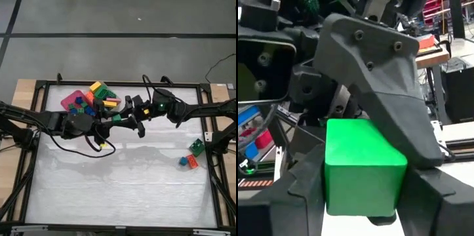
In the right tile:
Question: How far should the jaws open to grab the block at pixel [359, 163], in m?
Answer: ~0.030 m

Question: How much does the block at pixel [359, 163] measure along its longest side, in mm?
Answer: ~43 mm

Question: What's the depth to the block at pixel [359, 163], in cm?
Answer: ~7.8 cm

